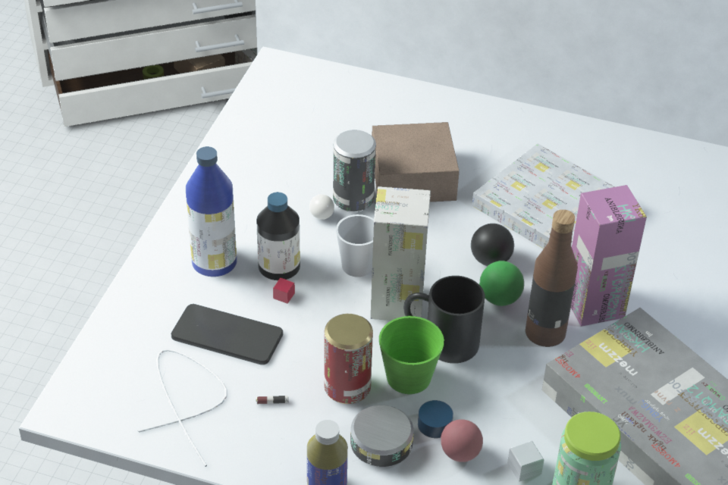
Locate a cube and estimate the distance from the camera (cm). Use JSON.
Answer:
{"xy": [525, 461], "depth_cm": 189.7}

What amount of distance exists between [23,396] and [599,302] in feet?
4.182

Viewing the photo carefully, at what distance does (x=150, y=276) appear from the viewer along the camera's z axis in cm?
217.4

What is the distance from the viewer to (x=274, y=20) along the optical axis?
2.551 metres

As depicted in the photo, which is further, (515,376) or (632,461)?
(515,376)

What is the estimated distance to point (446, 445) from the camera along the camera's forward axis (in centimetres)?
190.9

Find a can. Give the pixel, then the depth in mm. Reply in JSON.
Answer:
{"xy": [381, 436], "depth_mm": 1920}

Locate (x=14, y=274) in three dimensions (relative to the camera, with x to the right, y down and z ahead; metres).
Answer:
(-0.749, 0.069, 3.075)

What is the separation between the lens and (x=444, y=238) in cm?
224.9

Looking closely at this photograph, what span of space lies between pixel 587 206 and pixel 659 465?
0.376 meters

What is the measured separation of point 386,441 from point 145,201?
147.8 centimetres

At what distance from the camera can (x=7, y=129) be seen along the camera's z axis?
3421 millimetres

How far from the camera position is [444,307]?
82.16 inches

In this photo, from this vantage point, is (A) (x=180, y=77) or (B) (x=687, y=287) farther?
(A) (x=180, y=77)

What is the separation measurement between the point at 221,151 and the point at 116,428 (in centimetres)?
59.6

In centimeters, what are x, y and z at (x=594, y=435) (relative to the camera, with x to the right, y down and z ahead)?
(29.0, 24.3, 180.6)

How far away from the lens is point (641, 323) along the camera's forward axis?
2.048 meters

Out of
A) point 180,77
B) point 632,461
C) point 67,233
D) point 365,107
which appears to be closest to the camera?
point 632,461

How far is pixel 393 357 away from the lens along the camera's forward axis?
6.712ft
